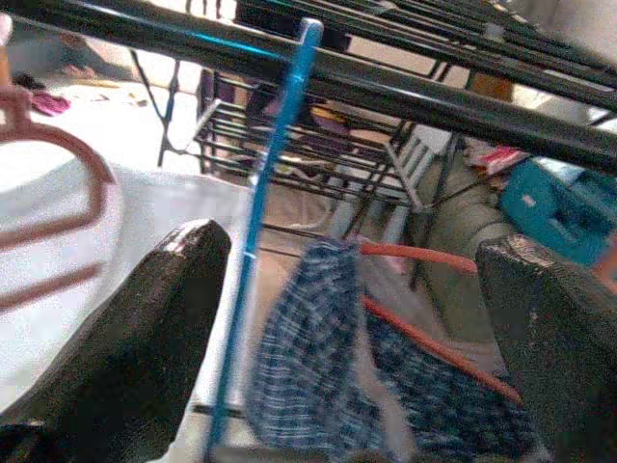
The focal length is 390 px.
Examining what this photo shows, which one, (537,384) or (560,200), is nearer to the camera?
(537,384)

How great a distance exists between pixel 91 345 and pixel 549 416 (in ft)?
0.265

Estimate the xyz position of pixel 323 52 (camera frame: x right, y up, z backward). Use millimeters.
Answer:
(8, 84, -187)

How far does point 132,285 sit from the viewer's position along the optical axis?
68 mm

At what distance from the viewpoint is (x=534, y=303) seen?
7.6 centimetres

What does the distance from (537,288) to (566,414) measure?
0.072 ft

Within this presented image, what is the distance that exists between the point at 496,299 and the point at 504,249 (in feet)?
0.039

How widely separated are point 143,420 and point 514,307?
0.076 meters

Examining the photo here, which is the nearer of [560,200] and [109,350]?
[109,350]

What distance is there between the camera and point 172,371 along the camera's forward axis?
70 millimetres

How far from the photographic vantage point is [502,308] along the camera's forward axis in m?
0.089

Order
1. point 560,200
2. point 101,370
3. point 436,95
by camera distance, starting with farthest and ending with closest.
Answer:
point 560,200 → point 436,95 → point 101,370

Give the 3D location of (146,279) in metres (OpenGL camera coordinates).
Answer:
(-0.029, -0.009, -0.069)

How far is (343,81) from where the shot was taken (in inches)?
7.50

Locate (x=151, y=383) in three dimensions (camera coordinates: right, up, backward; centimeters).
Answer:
(-2.6, -2.5, -6.4)

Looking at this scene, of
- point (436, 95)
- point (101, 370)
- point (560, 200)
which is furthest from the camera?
point (560, 200)

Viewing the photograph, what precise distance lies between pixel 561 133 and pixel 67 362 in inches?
9.25

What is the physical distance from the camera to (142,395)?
63 millimetres

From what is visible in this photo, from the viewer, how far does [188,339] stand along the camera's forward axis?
0.075 metres

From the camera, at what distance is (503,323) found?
89mm

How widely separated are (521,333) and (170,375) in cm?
7.0

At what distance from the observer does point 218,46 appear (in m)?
0.180
